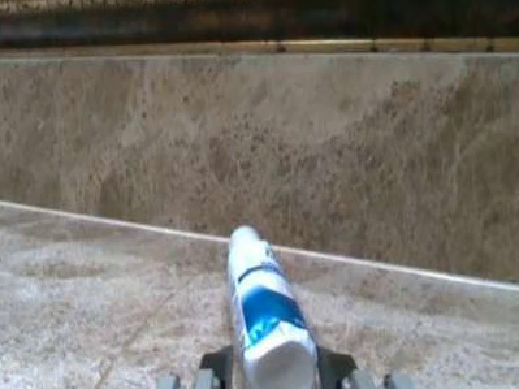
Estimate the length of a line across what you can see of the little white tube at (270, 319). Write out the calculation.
Real size ≈ 3.9 cm
Edges: (233, 326), (303, 313)
Size in the image = √((303 - 233)² + (326 - 313)²) = 71 px
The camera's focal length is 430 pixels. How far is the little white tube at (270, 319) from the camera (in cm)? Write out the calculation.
Depth = focal length × real size / size in the image = 430 × 3.9 / 71 = 23.6 cm
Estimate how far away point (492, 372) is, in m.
0.236
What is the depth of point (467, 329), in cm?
26.8
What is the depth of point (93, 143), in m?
0.420
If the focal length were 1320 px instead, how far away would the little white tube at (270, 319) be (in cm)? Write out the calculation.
Depth = focal length × real size / size in the image = 1320 × 3.9 / 71 = 72.5 cm
